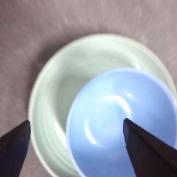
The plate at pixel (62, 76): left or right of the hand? Left, as far as I can tell.
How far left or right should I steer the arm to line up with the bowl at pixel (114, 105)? Just about 5.0 cm right.
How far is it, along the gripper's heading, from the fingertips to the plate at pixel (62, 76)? Close to 11.9 cm.
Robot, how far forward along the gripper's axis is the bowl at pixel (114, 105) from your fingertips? Around 12.1 cm to go.
